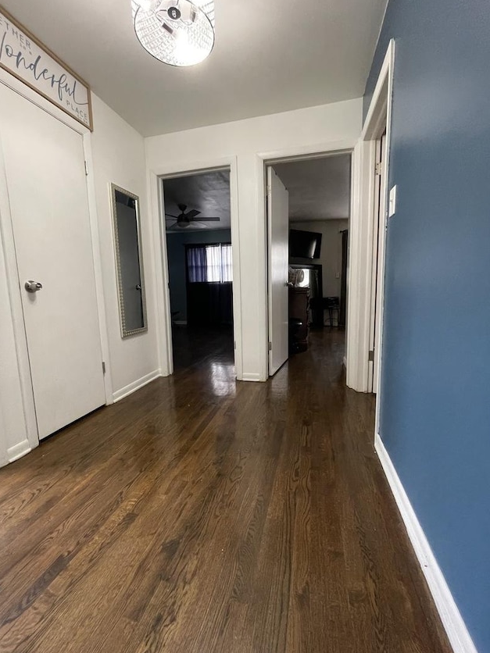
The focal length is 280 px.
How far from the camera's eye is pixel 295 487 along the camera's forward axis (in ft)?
4.25

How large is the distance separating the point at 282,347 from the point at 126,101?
2573mm

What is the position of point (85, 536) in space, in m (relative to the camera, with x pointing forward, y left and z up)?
(1.08, 0.60, -0.79)

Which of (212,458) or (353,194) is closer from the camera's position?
(212,458)

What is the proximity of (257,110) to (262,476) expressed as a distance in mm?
2679

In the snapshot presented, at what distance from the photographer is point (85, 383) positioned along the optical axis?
2074 millimetres

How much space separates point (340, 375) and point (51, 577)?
2.51m

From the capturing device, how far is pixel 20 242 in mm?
1600

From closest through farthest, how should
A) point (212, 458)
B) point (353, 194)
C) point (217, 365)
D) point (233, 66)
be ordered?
point (212, 458), point (233, 66), point (353, 194), point (217, 365)

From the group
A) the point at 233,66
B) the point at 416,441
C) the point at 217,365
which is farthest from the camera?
the point at 217,365

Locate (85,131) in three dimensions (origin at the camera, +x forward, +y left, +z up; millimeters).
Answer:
(2015, 1137, 1391)

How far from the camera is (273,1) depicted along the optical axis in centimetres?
143

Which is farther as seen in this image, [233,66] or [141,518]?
[233,66]

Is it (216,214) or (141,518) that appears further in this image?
(216,214)

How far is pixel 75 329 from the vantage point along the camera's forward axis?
6.49 feet

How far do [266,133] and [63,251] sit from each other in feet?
6.18

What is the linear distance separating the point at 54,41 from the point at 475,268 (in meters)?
2.45

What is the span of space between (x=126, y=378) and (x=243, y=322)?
3.81 ft

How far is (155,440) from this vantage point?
1742 millimetres

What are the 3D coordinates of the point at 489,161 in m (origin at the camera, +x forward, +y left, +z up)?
(0.60, -0.53, 0.36)

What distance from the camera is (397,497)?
46.8 inches

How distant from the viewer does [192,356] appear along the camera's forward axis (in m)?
3.83

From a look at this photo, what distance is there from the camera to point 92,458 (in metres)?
1.57
